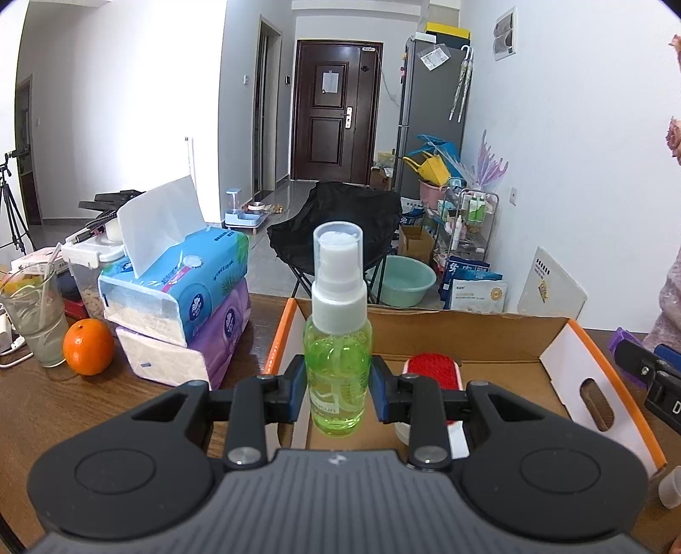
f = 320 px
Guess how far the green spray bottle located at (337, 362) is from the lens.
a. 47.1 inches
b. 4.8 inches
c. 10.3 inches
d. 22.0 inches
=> b. 4.8 inches
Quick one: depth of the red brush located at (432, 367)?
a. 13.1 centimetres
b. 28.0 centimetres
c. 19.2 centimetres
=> b. 28.0 centimetres
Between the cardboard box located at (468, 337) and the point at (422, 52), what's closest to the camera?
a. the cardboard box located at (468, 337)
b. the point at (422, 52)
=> a. the cardboard box located at (468, 337)
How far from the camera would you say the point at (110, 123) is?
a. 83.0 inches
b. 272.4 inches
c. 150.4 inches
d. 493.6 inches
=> a. 83.0 inches
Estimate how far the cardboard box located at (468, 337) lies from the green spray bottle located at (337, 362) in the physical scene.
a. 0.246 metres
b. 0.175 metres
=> a. 0.246 metres
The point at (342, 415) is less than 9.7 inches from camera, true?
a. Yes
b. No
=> a. Yes
